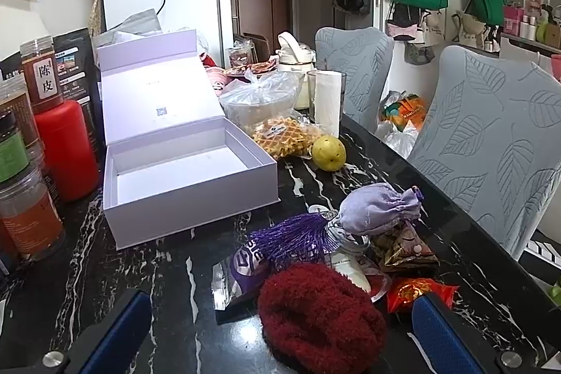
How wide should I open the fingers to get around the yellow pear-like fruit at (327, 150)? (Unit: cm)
5 centimeters.
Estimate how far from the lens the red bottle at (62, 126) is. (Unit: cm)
39 centimeters.
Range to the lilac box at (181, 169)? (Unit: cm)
51 centimeters.
